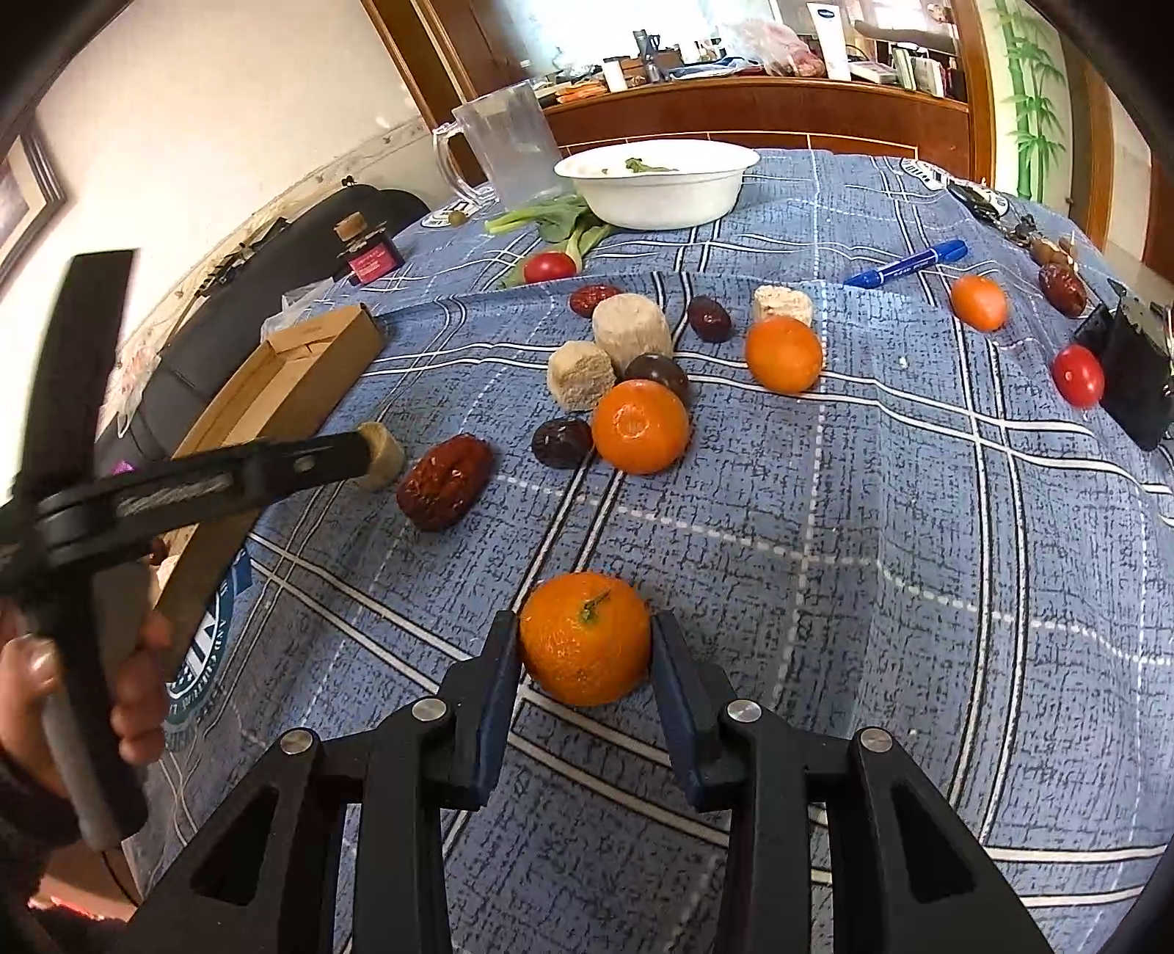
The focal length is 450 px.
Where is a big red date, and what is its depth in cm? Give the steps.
Pixel: (438, 492)
Edge pixels: (411, 521), (484, 441)
Size in the image = sqrt((484 - 411)^2 + (521 - 441)^2) = 108 px
Real size: about 4.4 cm
Distance = focal length * real size / size in the image = 450 * 4.4 / 108 = 18.3 cm
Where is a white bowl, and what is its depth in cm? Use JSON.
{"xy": [703, 187], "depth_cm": 23.1}
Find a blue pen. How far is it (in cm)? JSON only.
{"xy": [870, 279], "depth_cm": 18.3}
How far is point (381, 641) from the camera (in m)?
0.157
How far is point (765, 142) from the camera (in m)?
0.566
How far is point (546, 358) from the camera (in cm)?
22.5
